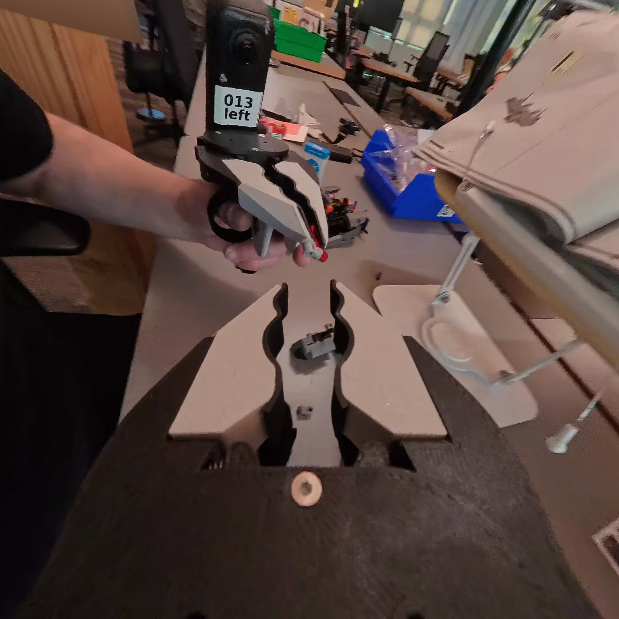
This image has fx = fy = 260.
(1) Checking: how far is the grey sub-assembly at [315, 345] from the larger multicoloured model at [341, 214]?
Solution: Close to 28.0 centimeters.
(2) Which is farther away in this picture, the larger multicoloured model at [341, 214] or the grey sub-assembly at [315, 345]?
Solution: The larger multicoloured model is more distant.
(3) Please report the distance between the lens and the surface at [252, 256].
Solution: About 25.9 centimeters.
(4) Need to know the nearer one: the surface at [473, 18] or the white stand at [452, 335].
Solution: The white stand at [452, 335] is nearer.
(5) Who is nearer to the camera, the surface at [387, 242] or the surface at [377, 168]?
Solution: Pretty sure it's the surface at [387, 242].
